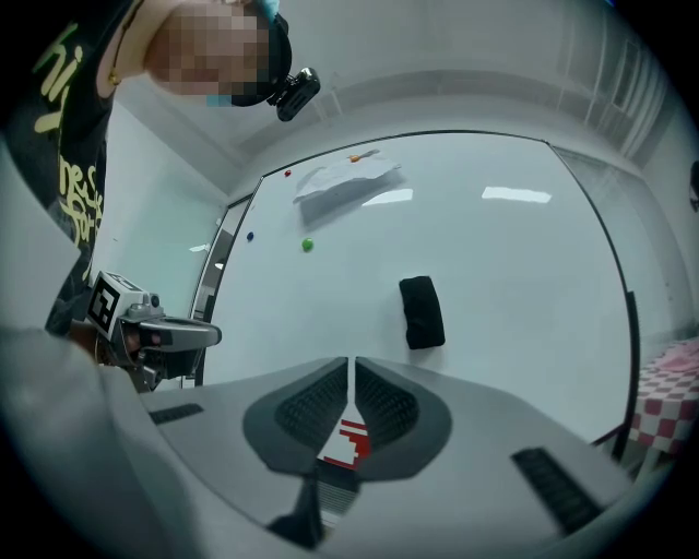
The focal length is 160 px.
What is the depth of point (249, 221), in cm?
54.4
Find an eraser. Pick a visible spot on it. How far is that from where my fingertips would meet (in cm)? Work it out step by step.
Where the fingertips would meet: pixel (337, 355), depth ≈ 10.7 cm
Eraser: pixel (422, 311), depth ≈ 23.2 cm
Forward = object depth - fingertip depth = 23.2 - 10.7 = 12.5 cm
Right of the fingertips ≈ 11.9 cm
Down from the fingertips ≈ -0.3 cm
Distance = √(forward² + right² + down²) = √(12.5² + 11.9² + (-0.3)²) = 17.3 cm
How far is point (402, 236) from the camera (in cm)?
32.8
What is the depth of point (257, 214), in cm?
54.2
